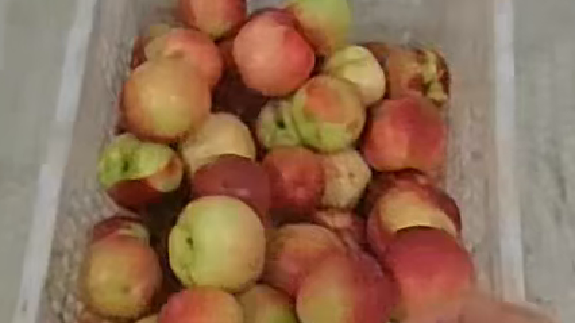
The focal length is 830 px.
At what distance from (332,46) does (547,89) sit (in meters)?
0.276

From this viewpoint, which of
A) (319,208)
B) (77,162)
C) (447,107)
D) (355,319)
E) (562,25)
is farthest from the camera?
(562,25)

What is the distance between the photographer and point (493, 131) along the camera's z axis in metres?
0.621

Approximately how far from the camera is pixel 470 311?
422 mm

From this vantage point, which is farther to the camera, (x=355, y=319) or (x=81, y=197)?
(x=81, y=197)

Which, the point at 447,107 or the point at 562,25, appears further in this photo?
the point at 562,25

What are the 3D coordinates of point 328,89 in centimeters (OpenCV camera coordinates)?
(3.4, -6.0, 69.7)

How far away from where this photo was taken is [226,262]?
23.24 inches

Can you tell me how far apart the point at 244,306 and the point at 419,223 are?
15.7cm

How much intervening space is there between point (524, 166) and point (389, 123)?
0.708ft

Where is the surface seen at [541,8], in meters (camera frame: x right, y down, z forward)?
(0.281, -0.169, 0.916)

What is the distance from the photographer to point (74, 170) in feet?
2.081

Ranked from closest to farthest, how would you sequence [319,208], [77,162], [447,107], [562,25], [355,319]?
[355,319], [77,162], [319,208], [447,107], [562,25]

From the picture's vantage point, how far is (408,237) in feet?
2.095

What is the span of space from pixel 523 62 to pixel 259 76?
349mm

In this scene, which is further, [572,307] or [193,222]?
[572,307]

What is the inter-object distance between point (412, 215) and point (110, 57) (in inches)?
11.14

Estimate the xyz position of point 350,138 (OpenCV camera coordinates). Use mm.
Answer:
(53, -19, 706)

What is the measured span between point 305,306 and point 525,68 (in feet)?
1.471

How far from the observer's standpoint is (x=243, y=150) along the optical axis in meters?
0.702

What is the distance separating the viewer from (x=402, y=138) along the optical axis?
2.370ft

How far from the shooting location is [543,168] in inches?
34.29

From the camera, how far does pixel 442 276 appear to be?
0.602 m
